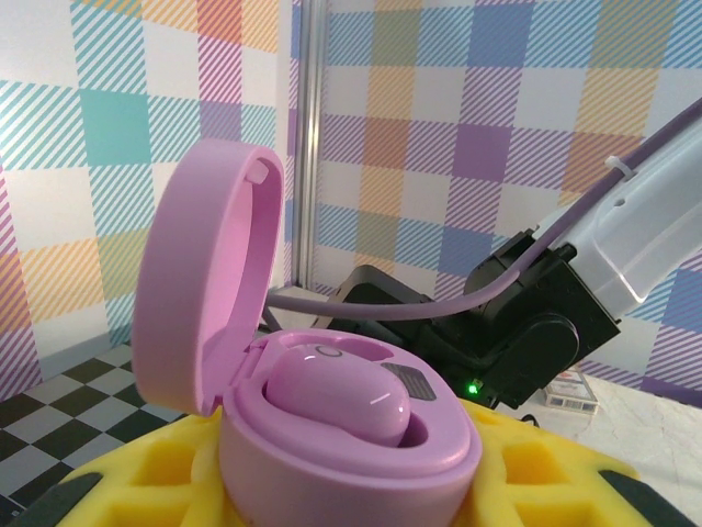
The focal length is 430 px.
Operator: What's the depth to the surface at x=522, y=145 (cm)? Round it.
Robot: 68cm
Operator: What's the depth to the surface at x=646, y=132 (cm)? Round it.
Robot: 60cm
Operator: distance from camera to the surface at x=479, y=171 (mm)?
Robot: 721mm
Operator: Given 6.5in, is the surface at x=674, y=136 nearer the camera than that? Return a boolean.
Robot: False
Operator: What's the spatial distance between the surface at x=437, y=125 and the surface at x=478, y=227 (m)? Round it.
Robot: 0.19m
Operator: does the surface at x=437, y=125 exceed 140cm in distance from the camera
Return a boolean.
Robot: False
